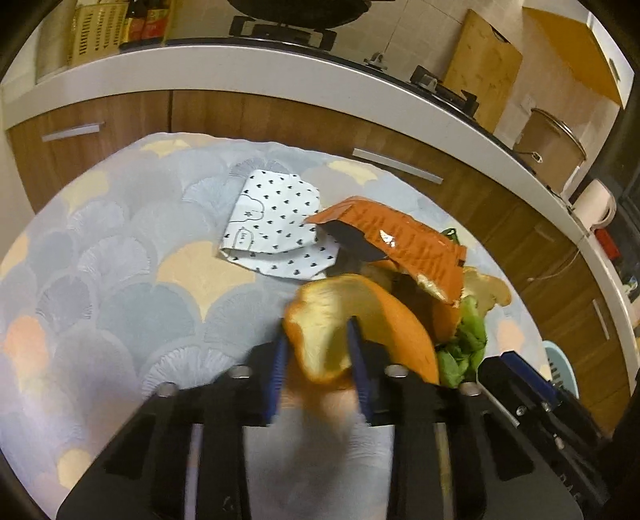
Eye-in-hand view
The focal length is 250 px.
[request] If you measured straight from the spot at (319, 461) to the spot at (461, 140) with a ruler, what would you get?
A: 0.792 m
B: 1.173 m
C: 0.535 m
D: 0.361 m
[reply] D: 0.361 m
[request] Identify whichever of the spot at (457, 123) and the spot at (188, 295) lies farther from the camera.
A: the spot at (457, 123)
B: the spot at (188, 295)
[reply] A: the spot at (457, 123)
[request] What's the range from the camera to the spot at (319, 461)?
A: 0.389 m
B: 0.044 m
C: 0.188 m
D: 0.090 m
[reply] D: 0.090 m
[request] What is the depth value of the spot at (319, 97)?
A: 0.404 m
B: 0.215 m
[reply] B: 0.215 m
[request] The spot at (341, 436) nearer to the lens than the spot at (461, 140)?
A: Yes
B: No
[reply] A: Yes
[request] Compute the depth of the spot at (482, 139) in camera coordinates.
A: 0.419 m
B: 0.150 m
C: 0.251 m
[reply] C: 0.251 m
